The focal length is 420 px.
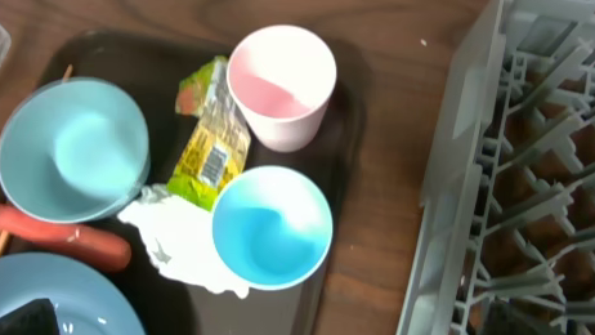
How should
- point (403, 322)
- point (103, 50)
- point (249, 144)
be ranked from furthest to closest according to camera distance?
point (103, 50), point (249, 144), point (403, 322)

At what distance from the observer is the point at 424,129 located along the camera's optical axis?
36.9cm

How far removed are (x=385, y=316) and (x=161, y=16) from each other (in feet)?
1.153

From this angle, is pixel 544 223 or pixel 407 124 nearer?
pixel 544 223

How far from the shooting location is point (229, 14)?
0.418m

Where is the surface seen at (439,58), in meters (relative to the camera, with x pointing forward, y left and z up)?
(0.392, -0.129, 0.099)

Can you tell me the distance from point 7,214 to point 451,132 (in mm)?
355

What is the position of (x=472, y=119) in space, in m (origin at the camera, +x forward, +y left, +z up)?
(0.276, -0.112, 0.031)

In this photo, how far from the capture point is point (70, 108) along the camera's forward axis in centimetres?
35.6

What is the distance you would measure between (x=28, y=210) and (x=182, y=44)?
0.675 ft

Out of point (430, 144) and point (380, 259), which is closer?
point (380, 259)

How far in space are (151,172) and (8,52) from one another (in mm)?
213

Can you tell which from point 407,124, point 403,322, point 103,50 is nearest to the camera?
point 403,322

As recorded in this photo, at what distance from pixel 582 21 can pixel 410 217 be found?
194 mm

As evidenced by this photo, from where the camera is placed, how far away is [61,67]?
400 millimetres

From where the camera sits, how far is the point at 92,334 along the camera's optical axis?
31.1cm

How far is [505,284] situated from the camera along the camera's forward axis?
0.303m

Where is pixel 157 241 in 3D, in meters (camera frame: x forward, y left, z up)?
(0.318, 0.109, -0.058)

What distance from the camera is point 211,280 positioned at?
308 millimetres

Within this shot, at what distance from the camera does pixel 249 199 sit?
0.946 ft

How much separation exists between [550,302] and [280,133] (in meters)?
0.227

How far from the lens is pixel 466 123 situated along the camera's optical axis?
0.946 ft
